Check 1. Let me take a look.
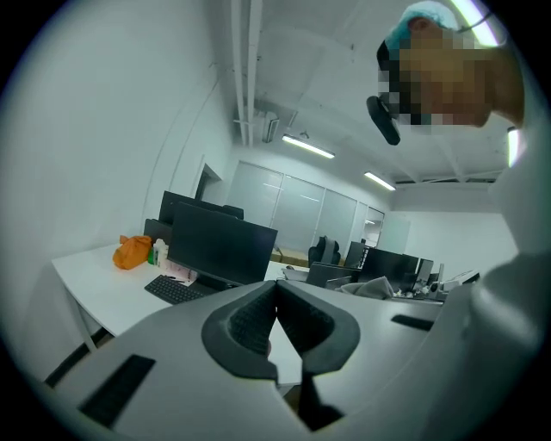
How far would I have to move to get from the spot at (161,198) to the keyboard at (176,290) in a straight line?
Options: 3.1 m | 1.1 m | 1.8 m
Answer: 1.1 m
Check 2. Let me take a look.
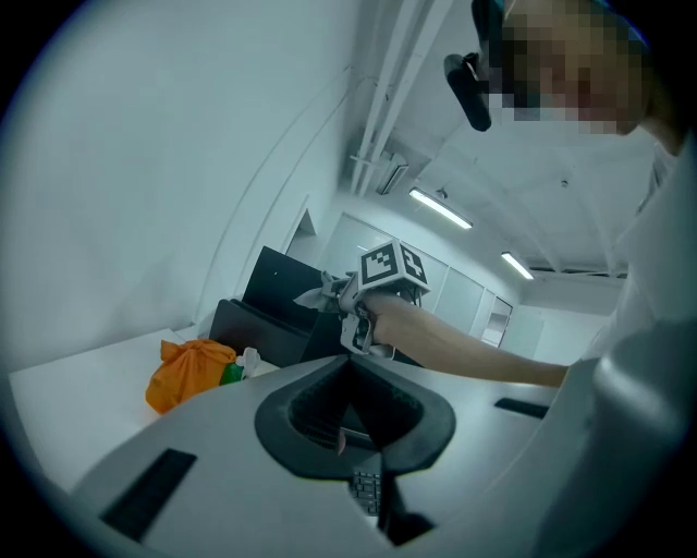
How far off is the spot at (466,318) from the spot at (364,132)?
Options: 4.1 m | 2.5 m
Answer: 4.1 m
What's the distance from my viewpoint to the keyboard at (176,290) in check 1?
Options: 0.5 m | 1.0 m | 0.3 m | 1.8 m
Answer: 0.5 m
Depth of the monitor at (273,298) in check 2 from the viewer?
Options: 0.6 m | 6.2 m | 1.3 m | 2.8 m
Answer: 0.6 m
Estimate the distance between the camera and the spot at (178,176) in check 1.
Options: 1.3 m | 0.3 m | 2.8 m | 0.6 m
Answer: 1.3 m
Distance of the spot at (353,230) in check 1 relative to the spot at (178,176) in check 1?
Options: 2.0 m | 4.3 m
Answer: 4.3 m
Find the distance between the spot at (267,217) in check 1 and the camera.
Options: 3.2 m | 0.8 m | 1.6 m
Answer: 3.2 m
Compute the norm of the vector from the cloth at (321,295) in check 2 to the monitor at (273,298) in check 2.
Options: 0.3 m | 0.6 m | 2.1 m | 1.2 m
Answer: 0.3 m
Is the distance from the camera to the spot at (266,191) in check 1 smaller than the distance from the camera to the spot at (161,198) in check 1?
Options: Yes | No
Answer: No
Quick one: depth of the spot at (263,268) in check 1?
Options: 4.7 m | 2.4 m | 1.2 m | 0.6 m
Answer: 0.6 m
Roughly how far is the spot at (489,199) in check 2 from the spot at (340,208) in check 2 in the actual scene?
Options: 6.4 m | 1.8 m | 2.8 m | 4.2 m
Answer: 2.8 m
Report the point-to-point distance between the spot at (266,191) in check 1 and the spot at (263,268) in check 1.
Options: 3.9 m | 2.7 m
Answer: 2.7 m
